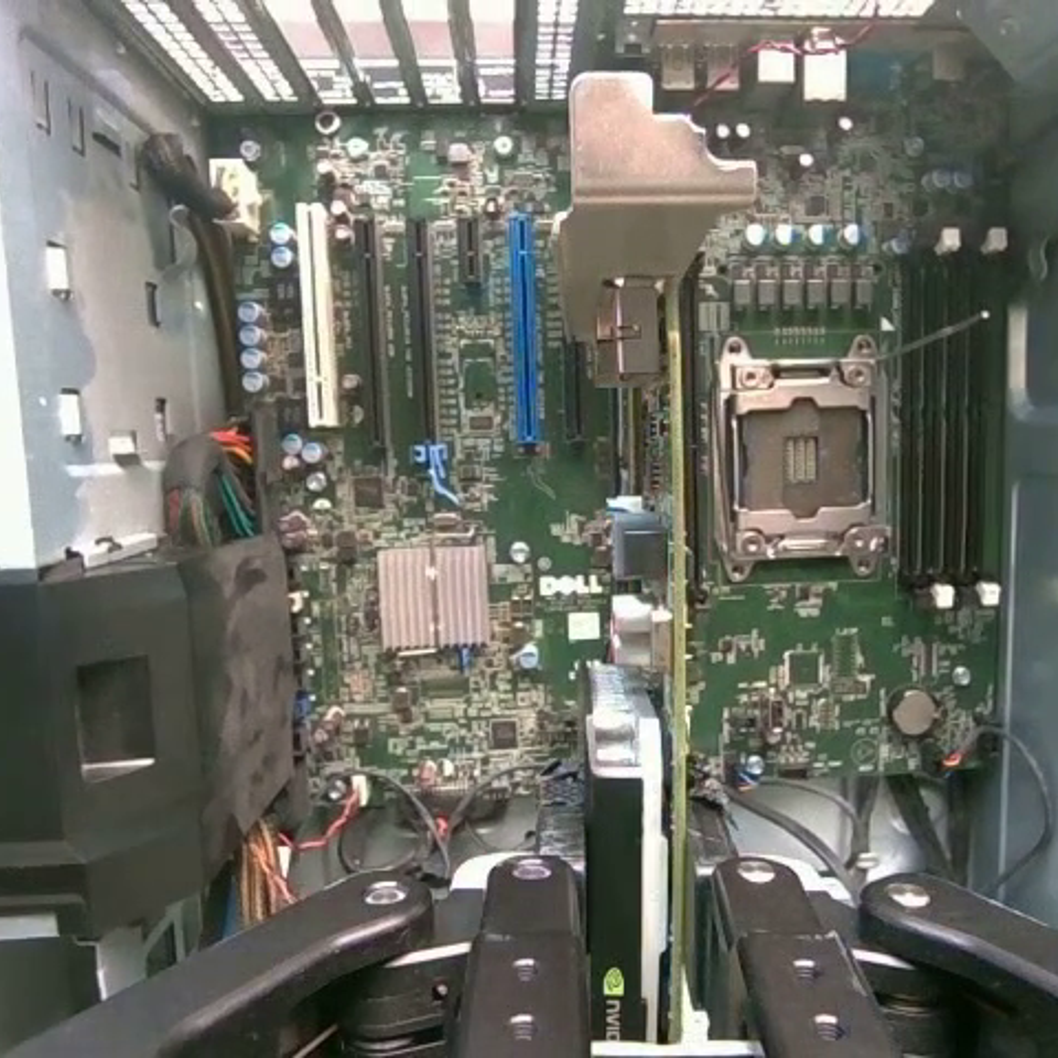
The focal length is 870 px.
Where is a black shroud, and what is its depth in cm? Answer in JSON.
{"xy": [93, 706], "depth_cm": 22.7}
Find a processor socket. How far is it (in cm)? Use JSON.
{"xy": [799, 452], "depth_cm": 36.8}
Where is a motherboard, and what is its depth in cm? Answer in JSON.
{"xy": [459, 508], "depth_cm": 36.2}
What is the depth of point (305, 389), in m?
0.35
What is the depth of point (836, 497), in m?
0.37
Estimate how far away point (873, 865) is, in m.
0.41
